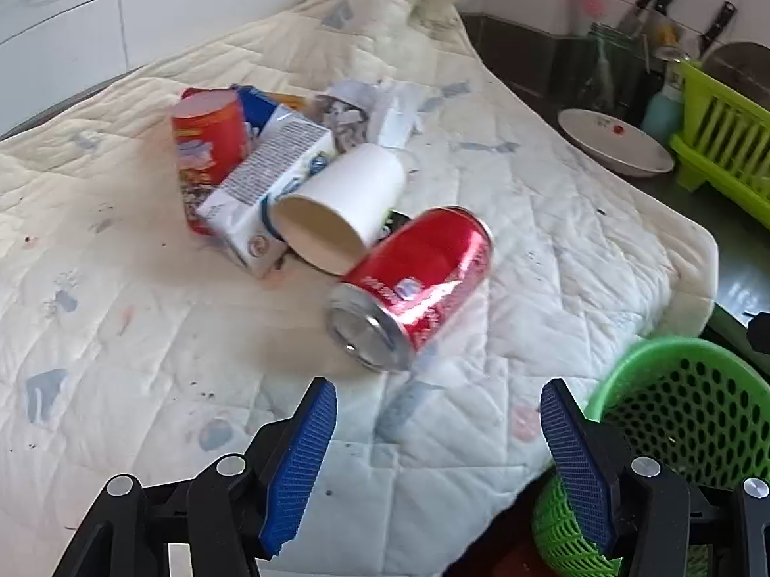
(1) need width of the red soda can at pixel (x=396, y=298)
In metres, please. Just the number.
Solution: 0.060
(2) What's the overall length of the red soda can at pixel (x=396, y=298) in metres? Just the number.
Solution: 0.120
(3) What depth would a depth sensor at the camera report for the lime dish rack in metres? Just the number.
Solution: 0.433
